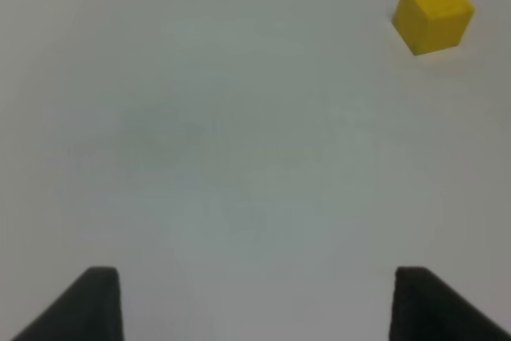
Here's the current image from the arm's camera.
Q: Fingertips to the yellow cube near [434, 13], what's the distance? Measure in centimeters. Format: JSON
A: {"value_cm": 37.4}
